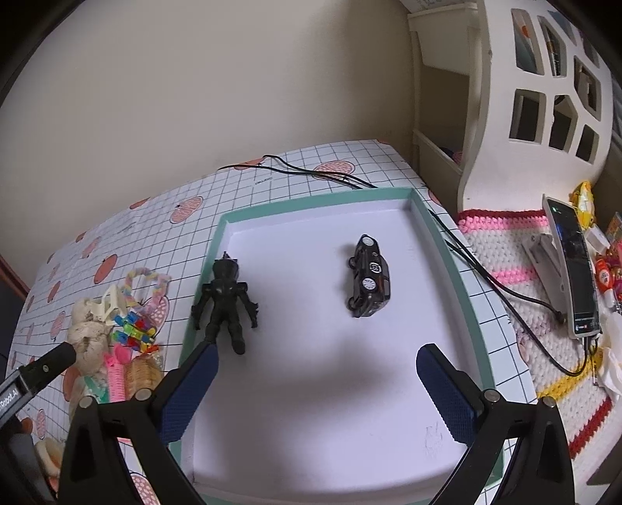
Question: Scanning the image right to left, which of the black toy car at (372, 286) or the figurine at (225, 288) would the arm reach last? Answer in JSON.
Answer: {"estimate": "the figurine"}

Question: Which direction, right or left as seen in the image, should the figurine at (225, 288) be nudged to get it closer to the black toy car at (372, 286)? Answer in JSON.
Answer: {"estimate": "right"}

